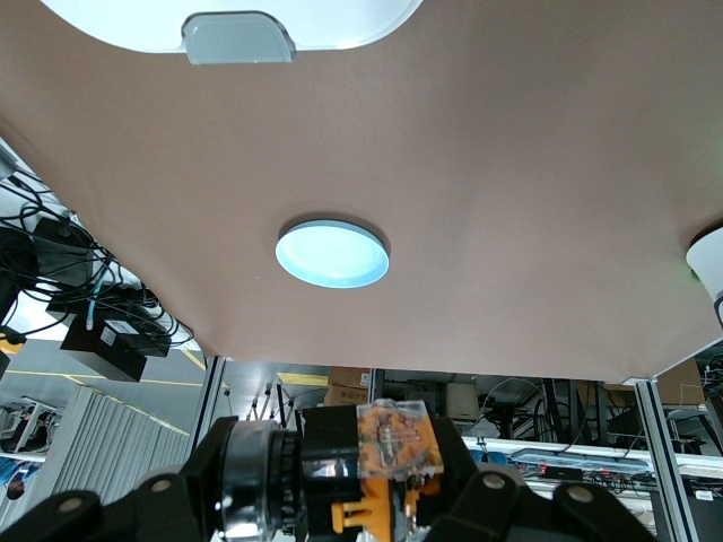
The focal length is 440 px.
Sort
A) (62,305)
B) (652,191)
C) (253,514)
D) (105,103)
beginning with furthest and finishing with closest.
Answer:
1. (62,305)
2. (652,191)
3. (105,103)
4. (253,514)

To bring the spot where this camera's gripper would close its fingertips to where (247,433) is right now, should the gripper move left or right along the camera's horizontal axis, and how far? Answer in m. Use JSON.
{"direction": "left", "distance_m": 0.025}

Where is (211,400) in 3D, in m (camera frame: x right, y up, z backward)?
(-0.451, -0.378, -1.290)

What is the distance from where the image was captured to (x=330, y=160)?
0.542 m

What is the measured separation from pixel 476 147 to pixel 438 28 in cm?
15.0

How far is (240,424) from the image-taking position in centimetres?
14.0

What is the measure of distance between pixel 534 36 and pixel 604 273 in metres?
0.448

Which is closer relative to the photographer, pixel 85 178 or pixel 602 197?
pixel 602 197

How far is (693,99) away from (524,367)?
788 mm

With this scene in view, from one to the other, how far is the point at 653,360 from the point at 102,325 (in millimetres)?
1306

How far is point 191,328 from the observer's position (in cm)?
105.7

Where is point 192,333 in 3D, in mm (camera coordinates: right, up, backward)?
(-427, -152, -1086)

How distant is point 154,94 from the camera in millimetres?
478

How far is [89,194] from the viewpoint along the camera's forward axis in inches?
25.16

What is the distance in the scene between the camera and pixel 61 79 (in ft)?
1.551

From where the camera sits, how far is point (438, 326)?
93.5 centimetres

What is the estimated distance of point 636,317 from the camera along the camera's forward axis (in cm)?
82.7

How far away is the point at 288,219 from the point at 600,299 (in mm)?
565

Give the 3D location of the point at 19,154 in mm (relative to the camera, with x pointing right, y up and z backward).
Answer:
(-458, 158, -576)

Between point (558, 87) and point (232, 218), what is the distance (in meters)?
0.467

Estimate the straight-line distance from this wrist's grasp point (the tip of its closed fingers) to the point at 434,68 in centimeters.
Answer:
37.7

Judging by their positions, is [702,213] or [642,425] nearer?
[702,213]

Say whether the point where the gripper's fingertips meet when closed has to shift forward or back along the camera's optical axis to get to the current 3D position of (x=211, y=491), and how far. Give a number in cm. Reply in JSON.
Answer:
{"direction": "back", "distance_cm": 3.9}

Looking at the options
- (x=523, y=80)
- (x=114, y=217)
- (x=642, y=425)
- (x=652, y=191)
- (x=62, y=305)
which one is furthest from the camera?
(x=642, y=425)

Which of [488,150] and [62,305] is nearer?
[488,150]

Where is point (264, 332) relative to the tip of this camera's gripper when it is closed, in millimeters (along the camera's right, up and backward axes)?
(-225, -82, -877)

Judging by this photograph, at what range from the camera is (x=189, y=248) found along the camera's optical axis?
0.746 metres
